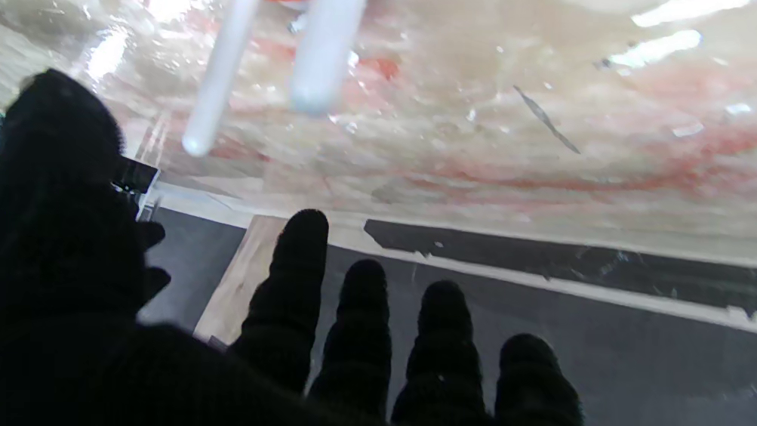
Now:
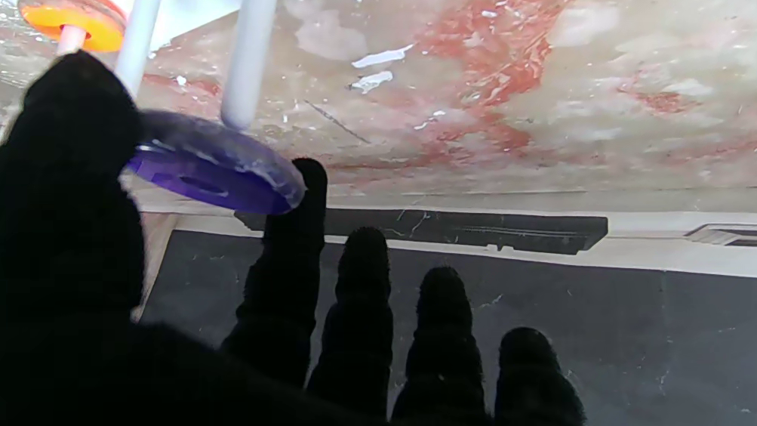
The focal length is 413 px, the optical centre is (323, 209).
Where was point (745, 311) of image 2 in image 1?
out of view
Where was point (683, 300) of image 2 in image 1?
out of view
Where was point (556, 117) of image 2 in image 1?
out of view
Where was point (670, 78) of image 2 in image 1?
out of view
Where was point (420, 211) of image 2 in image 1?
[612, 250]
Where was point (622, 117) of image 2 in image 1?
out of view
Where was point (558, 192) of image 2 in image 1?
out of view
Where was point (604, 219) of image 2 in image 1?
out of view
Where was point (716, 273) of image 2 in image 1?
out of view
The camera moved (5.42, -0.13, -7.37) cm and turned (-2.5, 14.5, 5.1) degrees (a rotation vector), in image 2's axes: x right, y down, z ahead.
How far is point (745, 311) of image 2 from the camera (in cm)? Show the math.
In image 1: out of view, so can't triangulate
Estimated depth: about 38.4 cm
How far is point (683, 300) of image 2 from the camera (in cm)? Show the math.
In image 1: out of view, so can't triangulate
Estimated depth: about 41.1 cm
